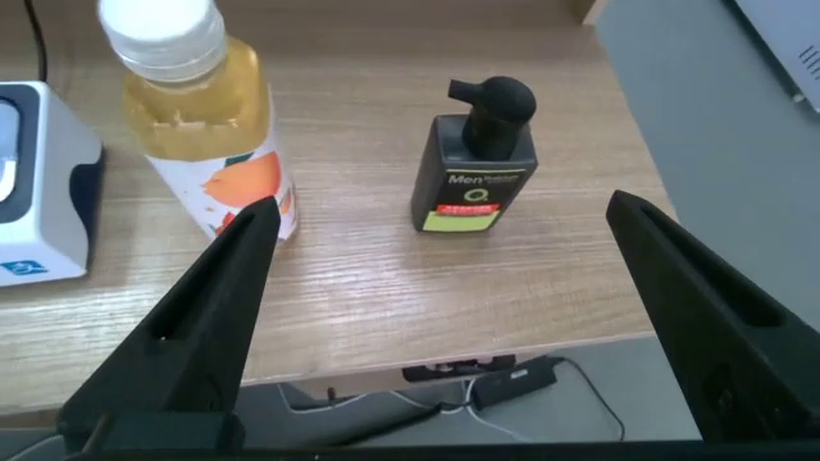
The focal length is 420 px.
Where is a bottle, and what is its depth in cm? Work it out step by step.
Location: (200, 114)
Endpoints: (137, 135), (270, 98)
Apparent size = √((270 - 137)² + (135 - 98)²) = 138 px
Physical size ≈ 5.9 cm
Distance from the camera = focal length · physical size / apparent size = 420 · 5.9 / 138 = 18.0 cm
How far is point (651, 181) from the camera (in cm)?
38.9
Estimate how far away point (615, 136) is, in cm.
40.7
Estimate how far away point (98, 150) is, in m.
0.31
